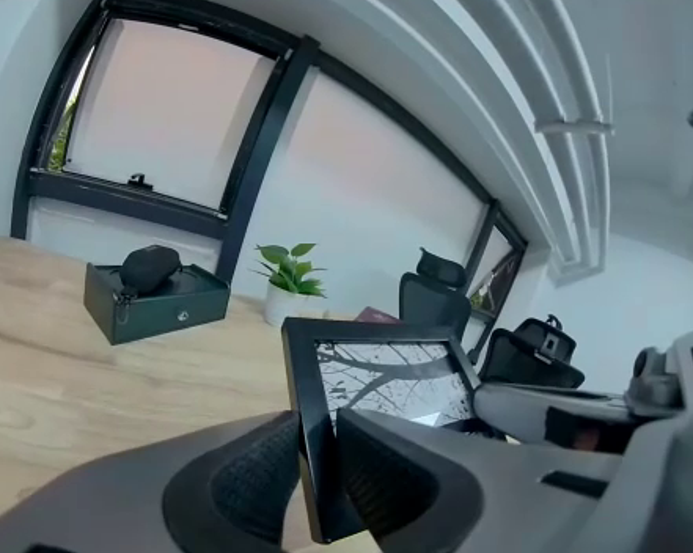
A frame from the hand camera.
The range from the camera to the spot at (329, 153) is 105cm.
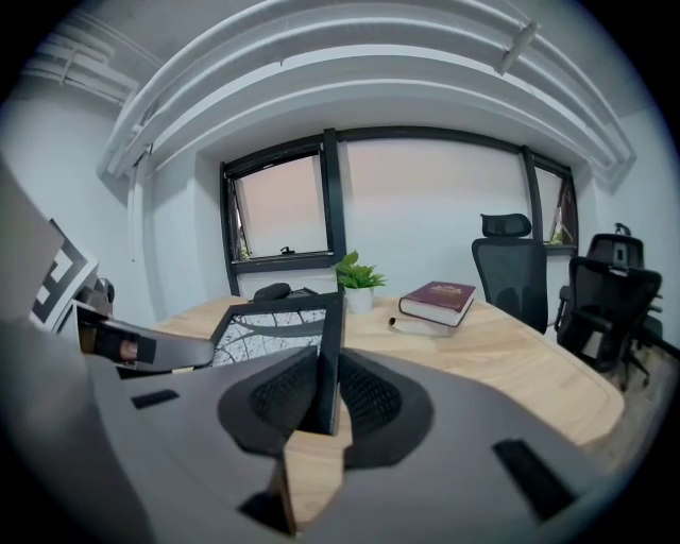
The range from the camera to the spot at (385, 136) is 89cm.
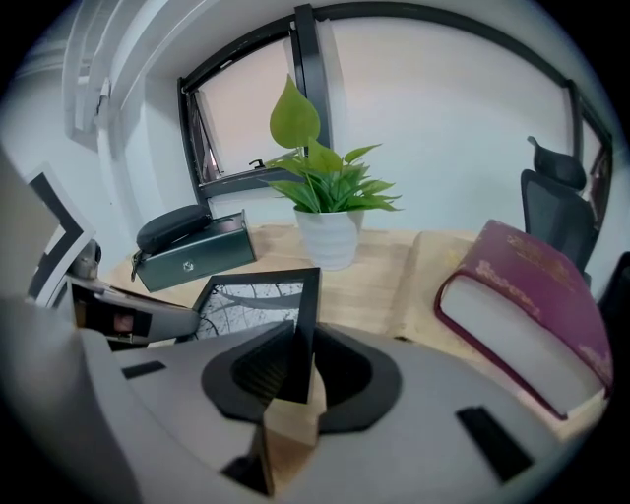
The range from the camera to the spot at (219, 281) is 16cm.
